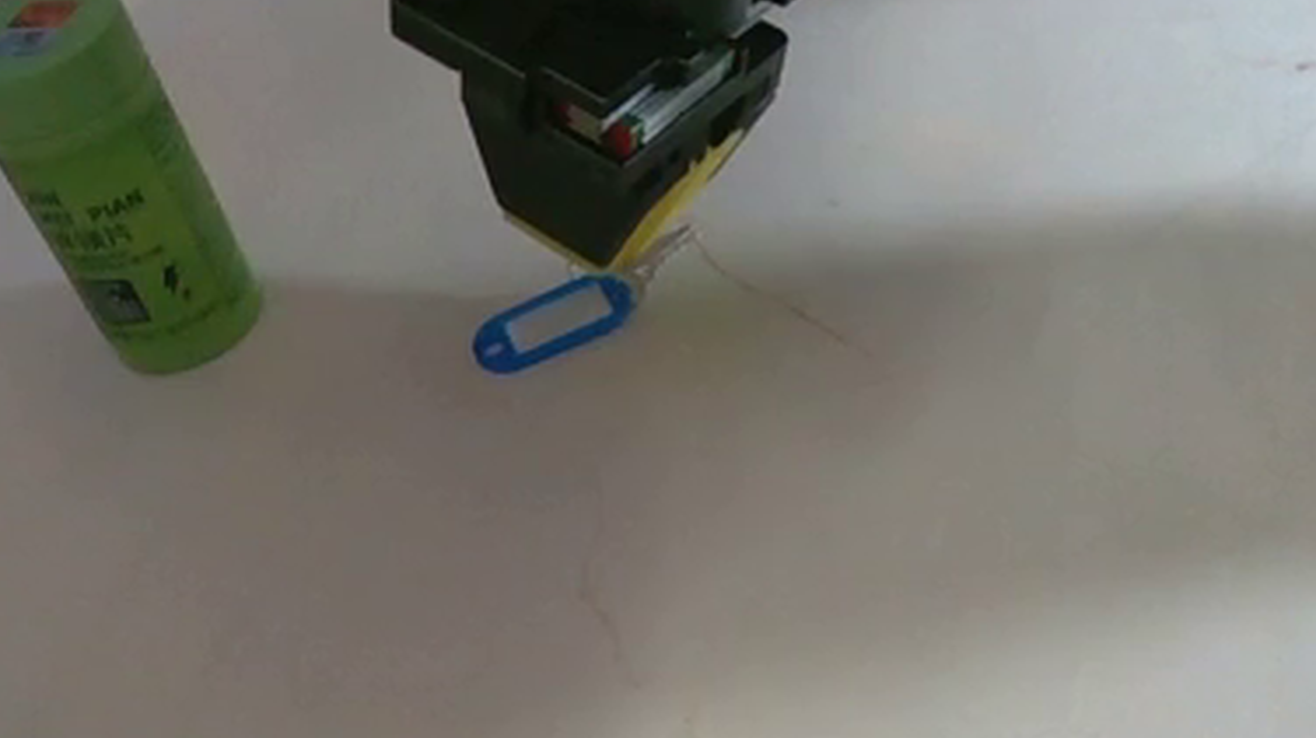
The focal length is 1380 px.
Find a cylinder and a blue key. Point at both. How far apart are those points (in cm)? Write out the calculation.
Cylinder: pixel (103, 176), depth ≈ 36.7 cm
Blue key: pixel (554, 330), depth ≈ 39.5 cm
Gap across the image ≈ 12.6 cm
Depth gap = 39.5 - 36.7 = 2.8 cm
Straight-line distance = √(gap across the image² + depth gap²) = √(12.6² + 2.8²) = 12.9 cm
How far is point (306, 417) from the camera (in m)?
0.396
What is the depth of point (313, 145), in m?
0.487
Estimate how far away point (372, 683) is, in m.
0.332
